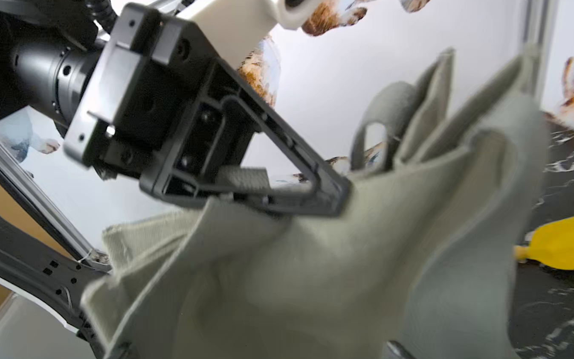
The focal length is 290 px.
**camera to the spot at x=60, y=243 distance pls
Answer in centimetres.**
Roughly 61 centimetres.

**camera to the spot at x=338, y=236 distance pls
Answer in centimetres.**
Roughly 11 centimetres.

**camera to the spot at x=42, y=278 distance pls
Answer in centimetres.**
Roughly 31 centimetres.

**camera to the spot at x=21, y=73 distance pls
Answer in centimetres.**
Roughly 13 centimetres.

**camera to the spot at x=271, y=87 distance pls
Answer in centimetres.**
Roughly 56 centimetres.

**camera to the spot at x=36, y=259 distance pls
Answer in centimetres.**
Roughly 31 centimetres.

